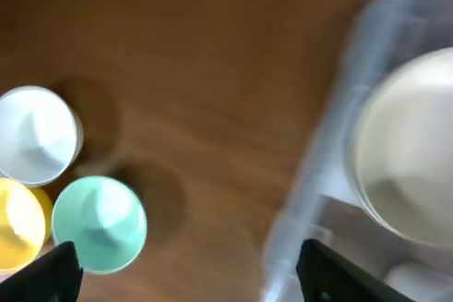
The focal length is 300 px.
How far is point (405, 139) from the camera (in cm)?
36.4
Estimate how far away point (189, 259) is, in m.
0.405
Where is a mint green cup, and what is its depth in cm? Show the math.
Location: (98, 211)
Endpoints: (65, 189), (136, 256)
Size in the image = sqrt((136 - 65)**2 + (256 - 189)**2) = 98 px
True size ~ 12.5 cm
Depth = focal length * true size / size in the image = 300 * 12.5 / 98 = 38.3 cm
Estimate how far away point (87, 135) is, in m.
0.411
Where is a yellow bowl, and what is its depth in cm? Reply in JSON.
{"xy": [4, 212], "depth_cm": 41.9}
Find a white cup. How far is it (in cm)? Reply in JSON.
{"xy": [32, 126], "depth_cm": 40.9}
